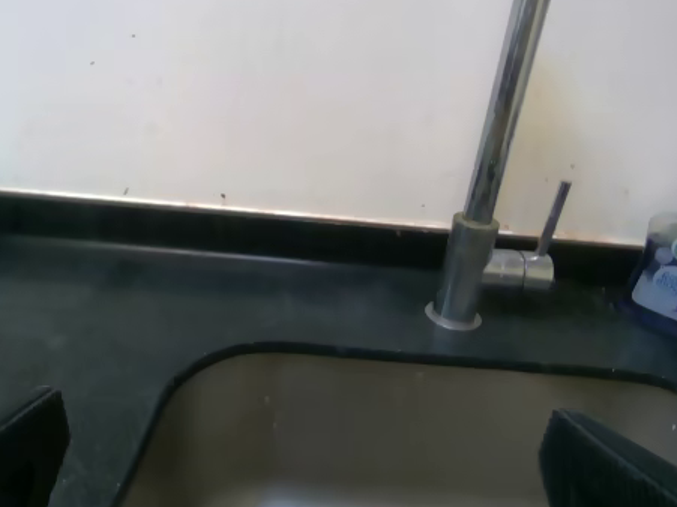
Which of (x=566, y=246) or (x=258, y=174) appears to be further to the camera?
(x=566, y=246)

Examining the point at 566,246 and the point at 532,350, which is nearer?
the point at 532,350

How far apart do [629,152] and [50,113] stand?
1.817 feet

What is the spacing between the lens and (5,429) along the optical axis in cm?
7.5

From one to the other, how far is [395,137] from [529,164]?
0.14m

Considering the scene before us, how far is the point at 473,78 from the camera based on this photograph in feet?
1.46

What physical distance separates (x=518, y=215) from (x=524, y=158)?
0.194 feet

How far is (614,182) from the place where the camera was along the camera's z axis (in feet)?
1.64

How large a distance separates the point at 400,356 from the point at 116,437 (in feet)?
0.69

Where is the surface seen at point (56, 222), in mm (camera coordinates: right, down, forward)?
(-288, -31, 481)

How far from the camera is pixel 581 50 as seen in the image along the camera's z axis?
447 mm

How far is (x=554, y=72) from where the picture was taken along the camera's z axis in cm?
45.4

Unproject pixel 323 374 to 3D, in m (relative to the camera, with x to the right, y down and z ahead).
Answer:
(-0.012, 0.093, 0.378)

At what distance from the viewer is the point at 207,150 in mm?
465

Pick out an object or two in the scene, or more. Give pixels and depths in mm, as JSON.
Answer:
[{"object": "tap", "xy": [509, 99], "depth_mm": 371}]

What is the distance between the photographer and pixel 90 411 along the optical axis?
30.0 centimetres

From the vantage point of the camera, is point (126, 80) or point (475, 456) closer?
point (475, 456)

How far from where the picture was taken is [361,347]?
0.39 m
